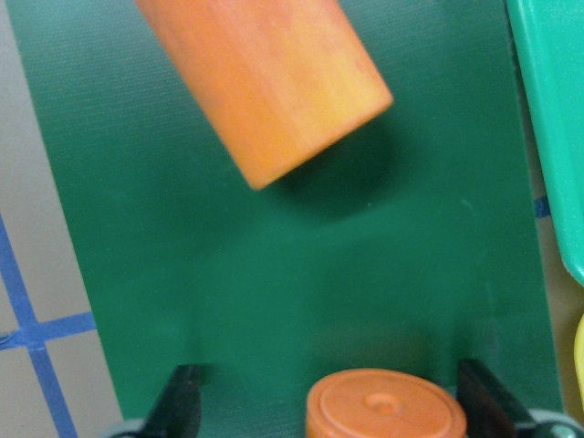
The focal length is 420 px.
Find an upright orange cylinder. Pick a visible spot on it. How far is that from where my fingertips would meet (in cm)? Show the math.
Where the fingertips would meet: at (325, 371), depth ≈ 16.0 cm
Upright orange cylinder: at (383, 410), depth ≈ 11.9 cm
Forward = object depth - fingertip depth = 11.9 - 16.0 = -4.1 cm
Right of the fingertips ≈ 1.3 cm
Down from the fingertips ≈ -0.4 cm
Total distance = sqrt(forward^2 + right^2 + down^2) = sqrt((-4.1)^2 + 1.3^2 + (-0.4)^2) = 4.3 cm
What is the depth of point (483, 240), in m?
0.136
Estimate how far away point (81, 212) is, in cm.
13.7
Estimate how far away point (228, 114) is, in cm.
10.7
